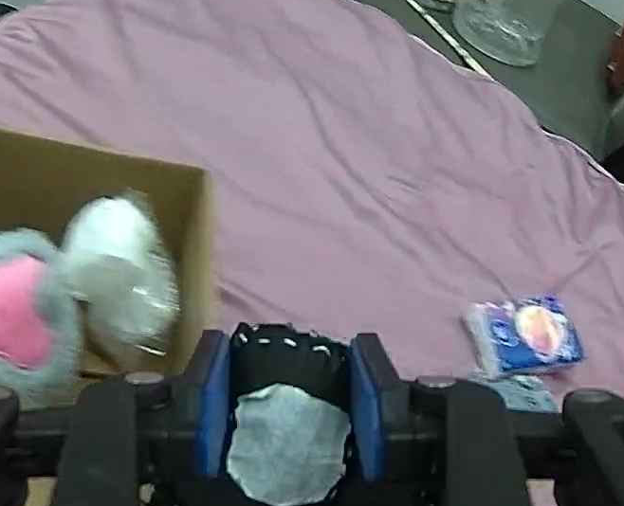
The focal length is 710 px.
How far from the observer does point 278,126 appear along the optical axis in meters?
0.524

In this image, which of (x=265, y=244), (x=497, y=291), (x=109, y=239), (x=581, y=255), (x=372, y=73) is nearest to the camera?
(x=109, y=239)

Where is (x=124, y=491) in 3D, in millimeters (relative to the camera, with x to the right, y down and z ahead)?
(-20, 27, 74)

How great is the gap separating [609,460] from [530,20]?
0.764m

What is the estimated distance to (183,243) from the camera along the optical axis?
0.357 metres

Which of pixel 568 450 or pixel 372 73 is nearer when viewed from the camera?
pixel 568 450

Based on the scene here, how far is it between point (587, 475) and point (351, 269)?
15.12 inches

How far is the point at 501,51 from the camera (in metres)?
0.772

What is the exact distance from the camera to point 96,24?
20.67 inches

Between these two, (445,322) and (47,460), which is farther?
(445,322)

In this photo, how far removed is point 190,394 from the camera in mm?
107

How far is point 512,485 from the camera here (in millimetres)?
75

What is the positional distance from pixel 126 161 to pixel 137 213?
28 mm

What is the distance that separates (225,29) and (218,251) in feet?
0.756

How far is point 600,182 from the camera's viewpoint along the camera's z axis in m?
0.624

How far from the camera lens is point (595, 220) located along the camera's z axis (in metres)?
0.583

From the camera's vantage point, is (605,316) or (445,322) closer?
(445,322)

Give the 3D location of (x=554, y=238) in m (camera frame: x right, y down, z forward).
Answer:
(0.199, -0.009, 0.558)

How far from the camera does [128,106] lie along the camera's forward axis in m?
0.489

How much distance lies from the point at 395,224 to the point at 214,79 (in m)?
0.179

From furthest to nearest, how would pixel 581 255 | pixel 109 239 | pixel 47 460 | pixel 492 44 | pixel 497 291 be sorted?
pixel 492 44 > pixel 581 255 > pixel 497 291 > pixel 109 239 > pixel 47 460

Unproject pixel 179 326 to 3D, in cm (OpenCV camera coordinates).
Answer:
(-6.3, 3.6, 33.4)

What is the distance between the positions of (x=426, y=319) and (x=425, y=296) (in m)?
0.019
